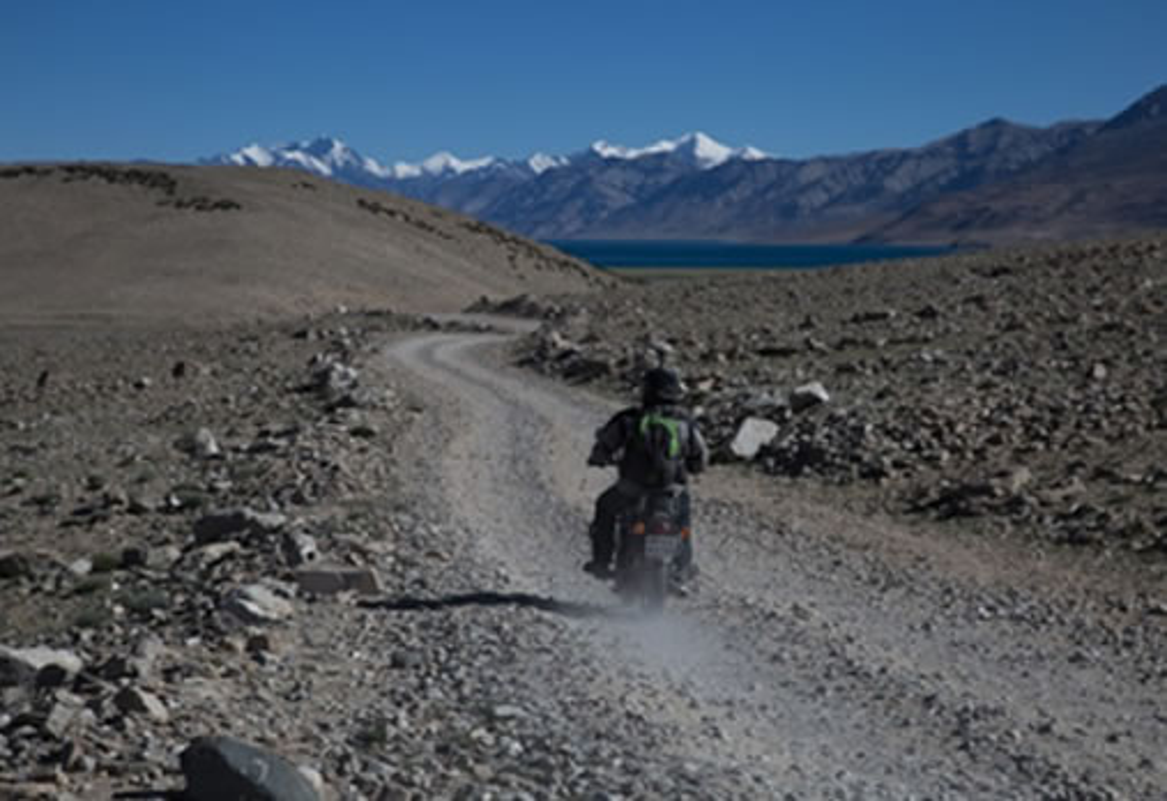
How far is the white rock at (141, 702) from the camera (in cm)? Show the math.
Edges: (114, 696), (168, 712)
Real span ~ 38.9 cm
Span in pixels = sqrt((168 - 114)**2 + (712 - 696)**2) = 56 px
Focal length ~ 1290 px
Distance = focal length * real span / span in pixels = 1290 * 38.9 / 56 = 896.1 cm
